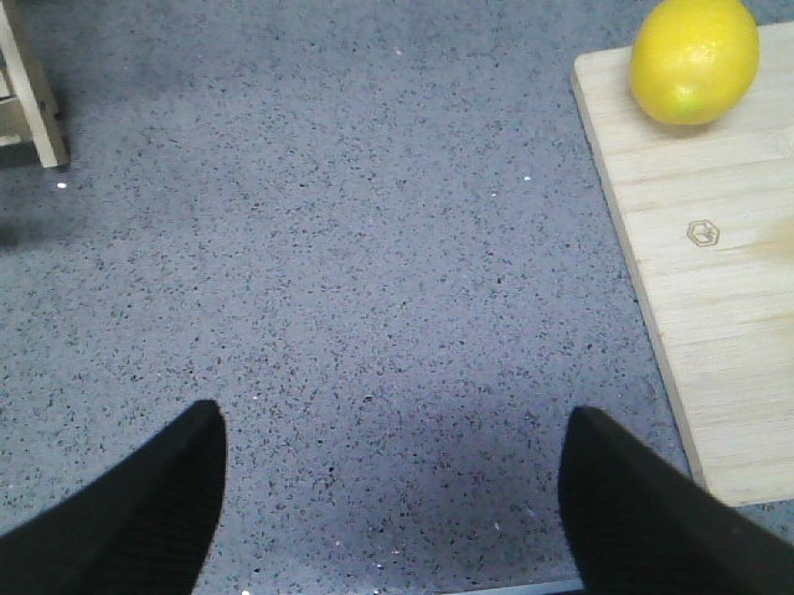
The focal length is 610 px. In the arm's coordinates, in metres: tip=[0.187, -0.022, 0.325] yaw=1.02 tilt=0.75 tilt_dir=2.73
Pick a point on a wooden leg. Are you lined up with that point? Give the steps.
Wooden leg: pixel (31, 87)
Going straight down, the gripper lands at: (433, 492)
Error right in the image ≈ -0.253 m
Error up in the image ≈ 0.236 m
Image right, in the arm's axes = (cos(yaw), sin(yaw)) = (cos(1.02), sin(1.02)) = (0.523, 0.852)
Image up, in the arm's axes = (-sin(yaw), cos(yaw)) = (-0.852, 0.523)
Move = error right · image right + error up · image up = -0.253 · (0.523, 0.852) + 0.236 · (-0.852, 0.523) = (-0.333, -0.092) m
Target = tip + move = (0.187, -0.022) + (-0.333, -0.092) = (-0.146, -0.114) m
Distance to move = √((-0.333)² + (-0.092)²) = 0.345 m
Lined up (within 0.02 m)? 0.345 ≥ 0.02, so no
